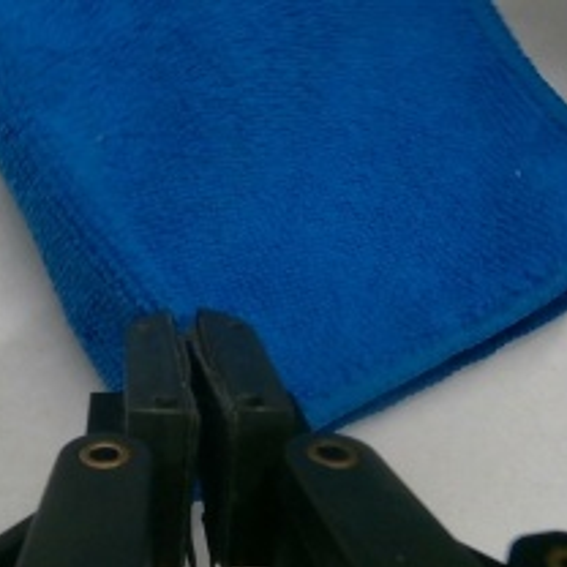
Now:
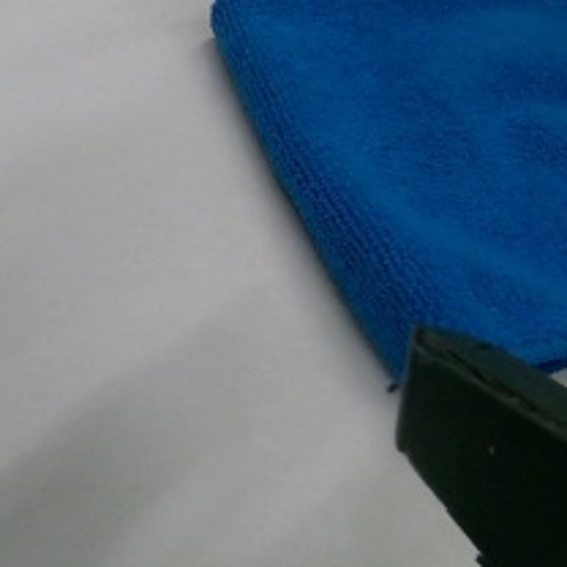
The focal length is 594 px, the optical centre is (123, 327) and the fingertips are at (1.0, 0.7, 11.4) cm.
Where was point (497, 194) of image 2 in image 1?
[259, 195]
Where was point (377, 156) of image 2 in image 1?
[112, 150]
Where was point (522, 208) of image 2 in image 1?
[283, 211]
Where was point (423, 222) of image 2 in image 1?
[166, 244]
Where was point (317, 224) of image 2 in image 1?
[47, 245]
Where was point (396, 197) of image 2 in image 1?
[133, 211]
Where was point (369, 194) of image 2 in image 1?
[101, 206]
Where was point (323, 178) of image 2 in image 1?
[40, 183]
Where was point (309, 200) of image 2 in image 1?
[31, 214]
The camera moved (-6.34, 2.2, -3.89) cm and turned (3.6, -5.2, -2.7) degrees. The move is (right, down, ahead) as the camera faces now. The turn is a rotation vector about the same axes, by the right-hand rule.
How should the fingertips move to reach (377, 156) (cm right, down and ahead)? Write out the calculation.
Match in image 1: (112, 150)
Lens distortion: small
Corrected for the turn = (112, 150) rotated by (-3.6, 5.2, 2.7) degrees = (173, 190)
Parallax in x = 173 - 377 = -204 px
Pixels from centre = 173 - 123 = 50 px
Depth = (focal length · move right - pixels from centre · move ahead) / parallax = (594 · (-6.34) - 50 · (-3.89)) / (-204) = (-3765.96 - (-194.5)) / (-204) = -3571.46 / (-204) = 17.5 cm
Right of the camera = (x - centre x) · depth / focal length = (377 - 123) · 17.5 / 594 = 7.5 cm
Down from the camera = (y - centre y) · depth / focal length = (156 - 327) · 17.5 / 594 = -5.0 cm
Offset = (right, down, depth) - fingertips = (7.5, -5.0, 17.5) - (1.0, 0.7, 11.4) = (6.5, -5.7, 6.1) cm
Would the fingertips close on that exact spot? no
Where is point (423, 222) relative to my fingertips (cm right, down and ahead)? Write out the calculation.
Match in image 1: (166, 244)
Lens distortion: small
Corrected for the turn = (166, 244) rotated by (-3.6, 5.2, 2.7) degrees = (223, 284)
Parallax in x = 223 - 423 = -200 px
Pixels from centre = 223 - 123 = 100 px
Depth = (focal length · move right - pixels from centre · move ahead) / parallax = (594 · (-6.34) - 100 · (-3.89)) / (-200) = (-3765.96 - (-389)) / (-200) = -3376.96 / (-200) = 16.9 cm
Right of the camera = (x - centre x) · depth / focal length = (423 - 123) · 16.9 / 594 = 8.5 cm
Down from the camera = (y - centre y) · depth / focal length = (222 - 327) · 16.9 / 594 = -3.0 cm
Offset = (right, down, depth) - fingertips = (8.5, -3.0, 16.9) - (1.0, 0.7, 11.4) = (7.5, -3.7, 5.5) cm
Would the fingertips close on that exact spot? no
